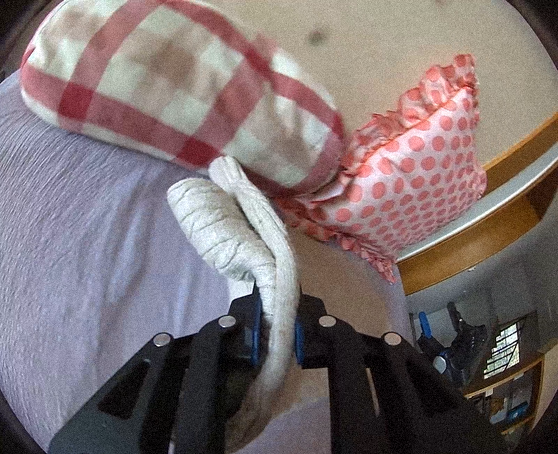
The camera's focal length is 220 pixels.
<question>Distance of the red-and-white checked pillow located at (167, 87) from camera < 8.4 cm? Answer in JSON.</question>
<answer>{"value": false}</answer>
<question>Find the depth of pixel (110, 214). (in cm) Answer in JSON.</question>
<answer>{"value_cm": 12.5}</answer>
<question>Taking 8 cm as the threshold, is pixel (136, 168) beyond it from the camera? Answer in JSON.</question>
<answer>{"value": true}</answer>
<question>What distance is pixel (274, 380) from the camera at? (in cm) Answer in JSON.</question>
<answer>{"value_cm": 7.3}</answer>
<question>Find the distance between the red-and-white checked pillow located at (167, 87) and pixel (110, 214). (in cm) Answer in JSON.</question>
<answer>{"value_cm": 10.4}</answer>
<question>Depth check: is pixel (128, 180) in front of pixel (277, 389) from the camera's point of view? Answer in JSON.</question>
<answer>{"value": false}</answer>
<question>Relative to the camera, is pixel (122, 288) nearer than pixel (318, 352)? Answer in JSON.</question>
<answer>{"value": false}</answer>
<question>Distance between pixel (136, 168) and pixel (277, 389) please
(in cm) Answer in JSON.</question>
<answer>{"value_cm": 19.7}</answer>
